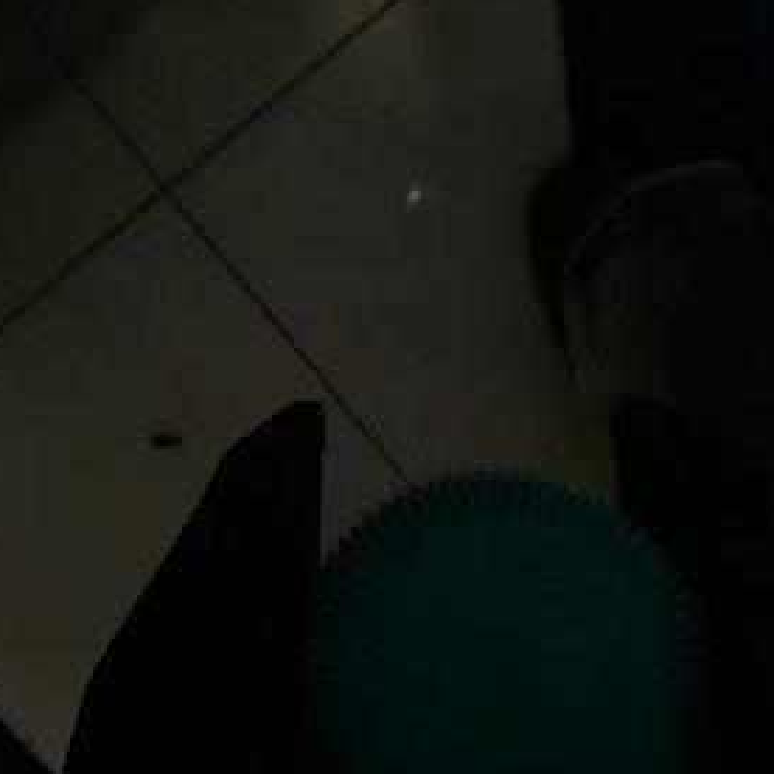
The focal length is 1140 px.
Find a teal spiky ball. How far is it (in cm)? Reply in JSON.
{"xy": [506, 682], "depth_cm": 7.6}
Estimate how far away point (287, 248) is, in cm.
62.8
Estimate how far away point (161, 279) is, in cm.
63.6
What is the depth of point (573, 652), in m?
0.077
